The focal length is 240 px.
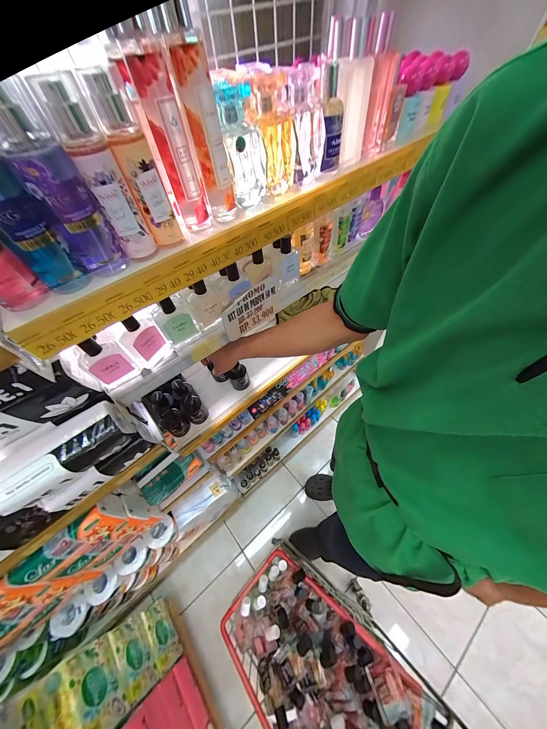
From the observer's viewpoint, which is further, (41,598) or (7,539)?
(41,598)

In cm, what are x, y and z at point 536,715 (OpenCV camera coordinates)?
(88.1, 117.4, 79.9)

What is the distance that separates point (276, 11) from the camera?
47.9 centimetres

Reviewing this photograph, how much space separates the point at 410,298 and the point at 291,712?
2.834ft

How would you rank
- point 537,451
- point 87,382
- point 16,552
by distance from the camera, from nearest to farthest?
point 537,451 → point 87,382 → point 16,552

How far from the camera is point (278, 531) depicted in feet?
3.604

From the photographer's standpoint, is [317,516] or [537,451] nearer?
[537,451]

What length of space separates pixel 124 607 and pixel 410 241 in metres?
1.472

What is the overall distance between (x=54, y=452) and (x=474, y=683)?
1.536 metres

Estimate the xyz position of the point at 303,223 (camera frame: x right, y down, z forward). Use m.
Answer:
(0.045, -0.214, 0.361)

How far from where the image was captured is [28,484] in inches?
13.21

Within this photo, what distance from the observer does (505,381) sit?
17.8 cm

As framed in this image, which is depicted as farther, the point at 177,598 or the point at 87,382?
the point at 177,598

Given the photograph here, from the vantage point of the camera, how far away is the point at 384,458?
1.111 feet

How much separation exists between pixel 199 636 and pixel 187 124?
1522 millimetres

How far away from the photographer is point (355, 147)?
0.414 meters

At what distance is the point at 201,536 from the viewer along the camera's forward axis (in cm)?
105.4

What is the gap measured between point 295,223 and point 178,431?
0.511m

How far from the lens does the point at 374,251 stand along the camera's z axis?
31.2 centimetres

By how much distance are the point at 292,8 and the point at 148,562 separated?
60.81 inches

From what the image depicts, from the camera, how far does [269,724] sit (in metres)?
0.510

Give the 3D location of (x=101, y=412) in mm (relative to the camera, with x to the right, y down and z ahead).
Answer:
(-277, 78, 383)

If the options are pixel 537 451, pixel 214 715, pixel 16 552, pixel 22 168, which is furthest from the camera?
pixel 214 715
